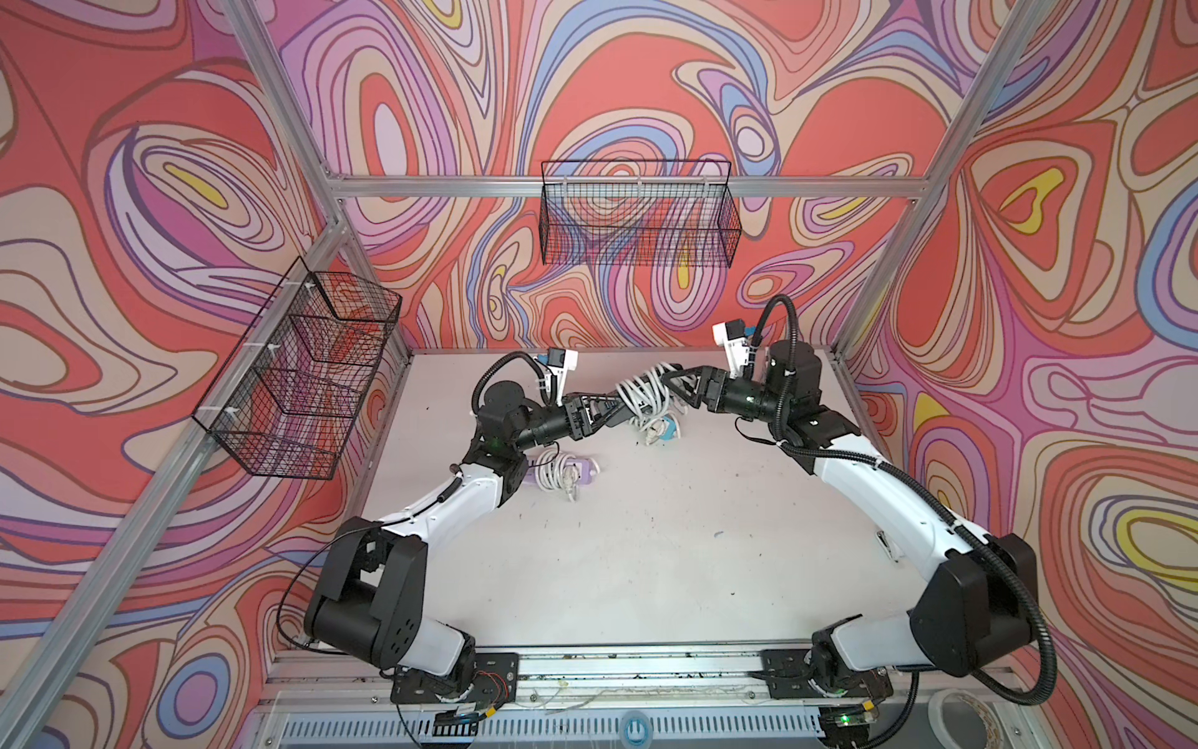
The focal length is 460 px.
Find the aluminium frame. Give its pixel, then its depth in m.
(117, 570), 0.498 m
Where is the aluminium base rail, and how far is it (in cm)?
(668, 699), 73.8 cm
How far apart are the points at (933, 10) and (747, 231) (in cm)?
43.3
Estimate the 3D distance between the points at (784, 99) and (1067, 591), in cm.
89.8
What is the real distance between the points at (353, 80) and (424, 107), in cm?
11.6
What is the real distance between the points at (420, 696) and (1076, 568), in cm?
98.7
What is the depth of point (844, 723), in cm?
71.8
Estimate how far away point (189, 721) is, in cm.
60.8
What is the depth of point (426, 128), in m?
0.849
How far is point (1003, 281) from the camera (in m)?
0.755
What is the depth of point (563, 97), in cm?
81.7
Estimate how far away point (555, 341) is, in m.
1.243
